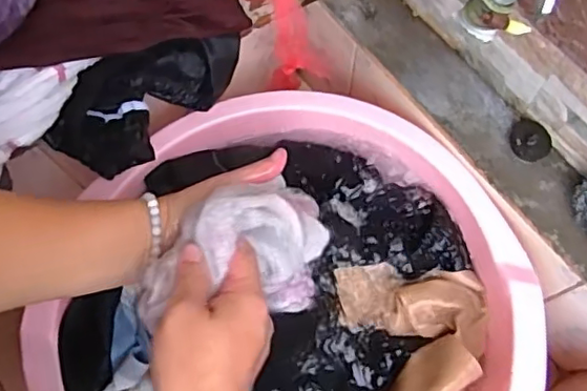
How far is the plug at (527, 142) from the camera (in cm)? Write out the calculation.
Endpoints: (530, 118), (530, 162)
Physical size ≈ 4.2 cm
Size in pixels = 162 - 118 = 44 px
Focal length ≈ 610 px
Distance = focal length × physical size / size in pixels = 610 × 4.2 / 44 = 58.2 cm
